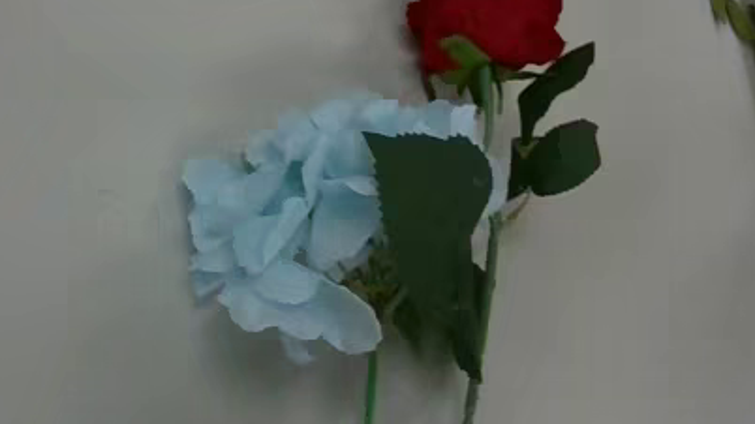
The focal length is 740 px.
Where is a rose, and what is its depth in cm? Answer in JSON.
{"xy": [491, 12], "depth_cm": 37.8}
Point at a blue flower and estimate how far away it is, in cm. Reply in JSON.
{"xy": [305, 231], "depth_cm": 28.3}
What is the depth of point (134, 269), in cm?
28.5
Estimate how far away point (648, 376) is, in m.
0.552
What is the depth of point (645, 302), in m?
0.564
